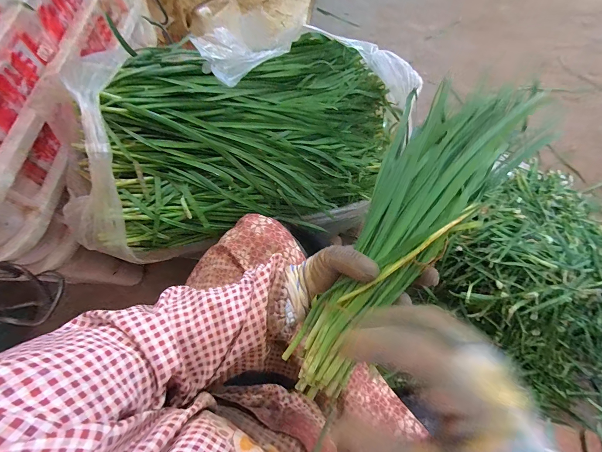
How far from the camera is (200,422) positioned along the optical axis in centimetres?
24.4

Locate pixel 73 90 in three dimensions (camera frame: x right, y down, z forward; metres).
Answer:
(-0.260, -0.155, 0.334)

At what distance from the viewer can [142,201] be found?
0.42 meters

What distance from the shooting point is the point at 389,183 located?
32.8 centimetres

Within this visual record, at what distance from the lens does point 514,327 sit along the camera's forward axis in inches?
26.88

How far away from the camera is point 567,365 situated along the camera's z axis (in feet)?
2.37

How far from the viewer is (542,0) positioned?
1.24 metres

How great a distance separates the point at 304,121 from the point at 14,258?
499mm

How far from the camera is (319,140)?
518mm

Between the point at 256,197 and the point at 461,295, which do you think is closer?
the point at 256,197

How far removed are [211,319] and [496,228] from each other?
665 mm

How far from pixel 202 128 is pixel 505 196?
2.318ft

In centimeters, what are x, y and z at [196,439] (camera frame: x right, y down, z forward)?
(-7.9, 16.1, 22.0)

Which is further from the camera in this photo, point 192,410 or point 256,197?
point 256,197

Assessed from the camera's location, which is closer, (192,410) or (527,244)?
(192,410)

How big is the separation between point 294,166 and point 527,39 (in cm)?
151.5

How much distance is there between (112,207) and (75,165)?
4.66 inches

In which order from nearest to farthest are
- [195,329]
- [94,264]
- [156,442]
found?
[156,442], [195,329], [94,264]

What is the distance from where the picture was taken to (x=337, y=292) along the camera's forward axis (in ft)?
0.96

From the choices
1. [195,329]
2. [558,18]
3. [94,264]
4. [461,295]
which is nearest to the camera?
[195,329]

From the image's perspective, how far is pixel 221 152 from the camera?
0.45m

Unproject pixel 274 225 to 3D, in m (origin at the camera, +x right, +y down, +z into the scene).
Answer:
(-0.041, 0.000, 0.443)

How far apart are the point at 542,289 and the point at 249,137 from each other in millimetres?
684
